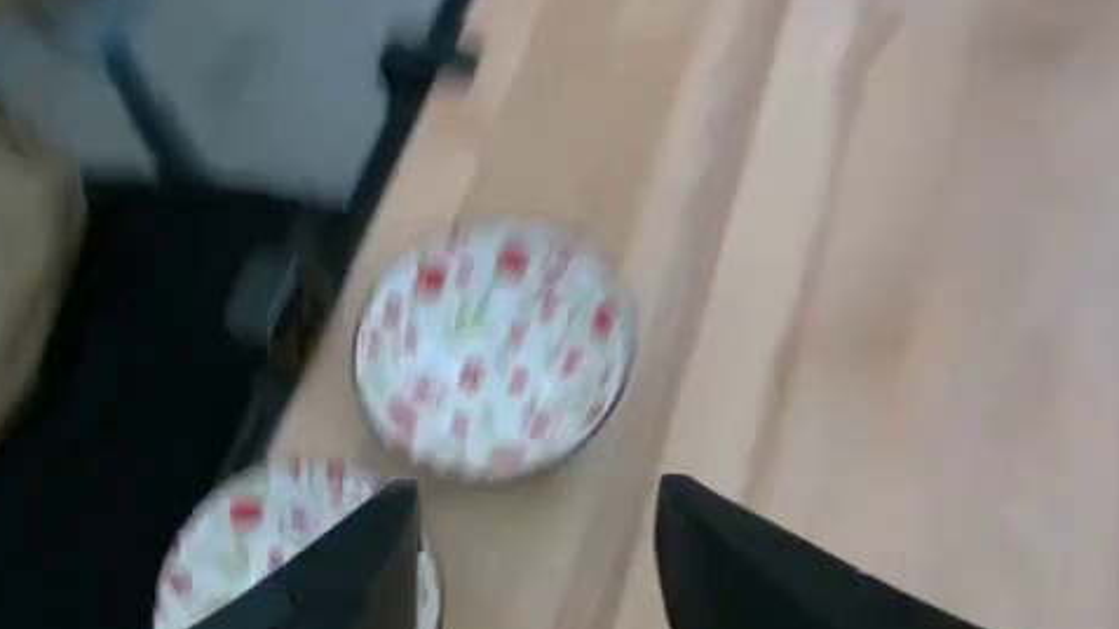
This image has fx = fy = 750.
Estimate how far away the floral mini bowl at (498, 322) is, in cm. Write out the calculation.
Real size ≈ 12.4 cm
Edge pixels: (355, 350), (634, 350)
Size in the image = 634 - 355 = 279 px
Depth = focal length × real size / size in the image = 750 × 12.4 / 279 = 33.3 cm
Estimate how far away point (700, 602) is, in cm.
8.7
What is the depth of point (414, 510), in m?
0.093
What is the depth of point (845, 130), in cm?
40.1
